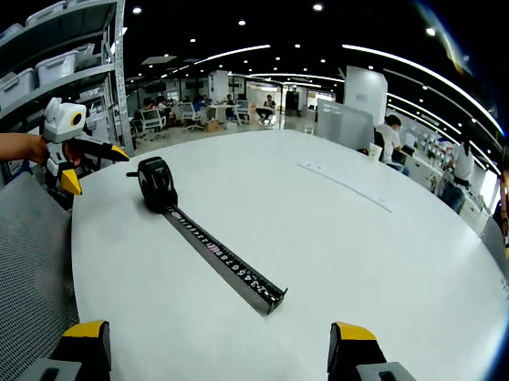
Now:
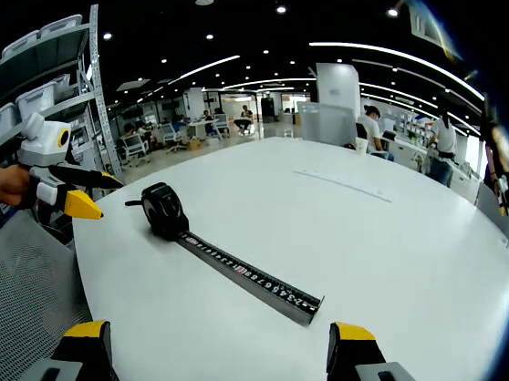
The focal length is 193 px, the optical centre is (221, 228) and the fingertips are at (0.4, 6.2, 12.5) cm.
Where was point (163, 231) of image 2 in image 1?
[151, 202]
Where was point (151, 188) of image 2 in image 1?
[147, 160]
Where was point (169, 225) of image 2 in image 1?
[157, 198]
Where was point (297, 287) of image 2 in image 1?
[263, 275]
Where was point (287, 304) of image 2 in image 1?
[249, 290]
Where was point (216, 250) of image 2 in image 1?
[196, 226]
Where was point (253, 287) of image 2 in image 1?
[221, 267]
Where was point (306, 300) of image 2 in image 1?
[269, 289]
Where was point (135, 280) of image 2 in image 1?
[118, 246]
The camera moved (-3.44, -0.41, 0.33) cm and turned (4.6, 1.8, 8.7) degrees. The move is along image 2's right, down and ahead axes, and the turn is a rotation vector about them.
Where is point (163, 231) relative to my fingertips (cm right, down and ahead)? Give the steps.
Match in image 1: (151, 202)
Lens distortion: too large to triangulate
Depth ~ 31.0 cm
Right of the camera ~ -9.5 cm
Down from the camera ~ 0.4 cm
Offset = (right, down, depth) - fingertips = (-9.5, 0.4, 31.0) - (0.4, 6.2, 12.5) = (-9.9, -5.8, 18.5) cm
Would the fingertips close on that exact spot? no
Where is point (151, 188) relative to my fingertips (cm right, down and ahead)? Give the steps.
Match in image 1: (147, 160)
Lens distortion: too large to triangulate
Depth ~ 29.6 cm
Right of the camera ~ -11.3 cm
Down from the camera ~ -6.6 cm
Offset = (right, down, depth) - fingertips = (-11.3, -6.6, 29.6) - (0.4, 6.2, 12.5) = (-11.7, -12.8, 17.1) cm
Would the fingertips close on that exact spot? no
